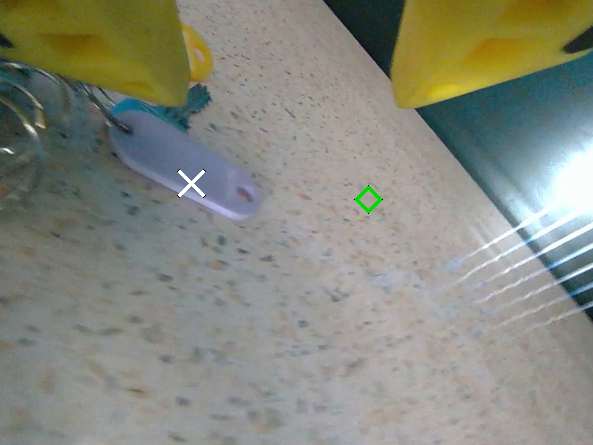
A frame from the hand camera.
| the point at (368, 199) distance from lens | 18.5cm. |
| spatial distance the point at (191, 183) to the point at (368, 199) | 10.5cm. |
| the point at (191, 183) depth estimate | 10.4cm. |
